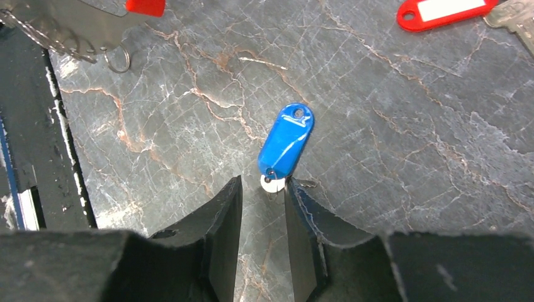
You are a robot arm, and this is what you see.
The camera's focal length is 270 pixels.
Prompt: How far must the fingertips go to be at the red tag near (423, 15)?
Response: 128 mm

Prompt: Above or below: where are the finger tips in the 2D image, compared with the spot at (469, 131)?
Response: below

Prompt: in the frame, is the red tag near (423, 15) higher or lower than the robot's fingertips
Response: higher

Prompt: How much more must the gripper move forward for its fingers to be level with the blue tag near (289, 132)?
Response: 30 mm

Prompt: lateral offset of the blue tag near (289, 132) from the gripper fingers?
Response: 16 mm right

